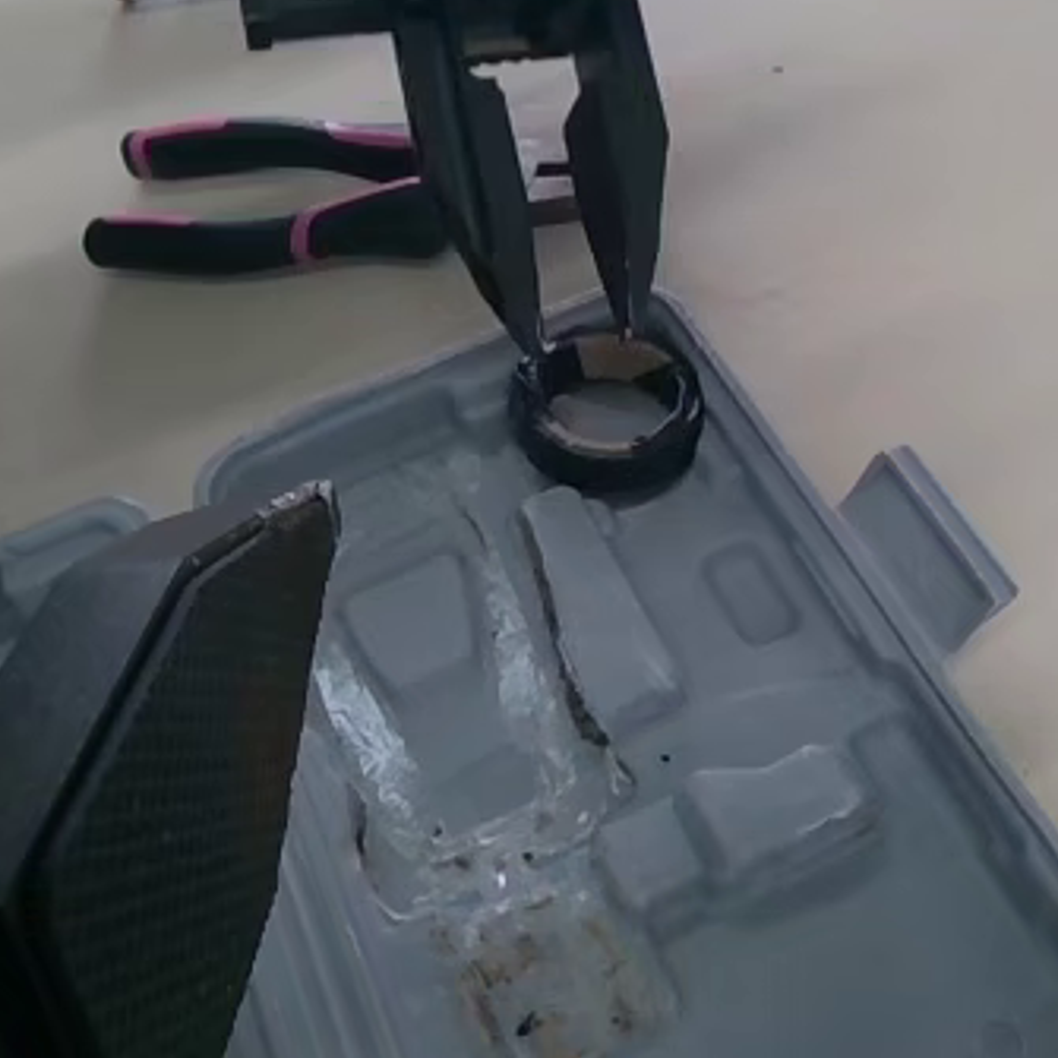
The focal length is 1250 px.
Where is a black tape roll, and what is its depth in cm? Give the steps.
Location: (642, 465)
Edge pixels: (510, 412), (702, 412)
Apparent span = 702 - 510 = 192 px
True span ≈ 4.3 cm
Depth = focal length * true span / apparent span = 1250 * 4.3 / 192 = 28.0 cm
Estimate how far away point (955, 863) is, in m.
0.23
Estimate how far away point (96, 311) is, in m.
0.34
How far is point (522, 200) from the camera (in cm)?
24.4
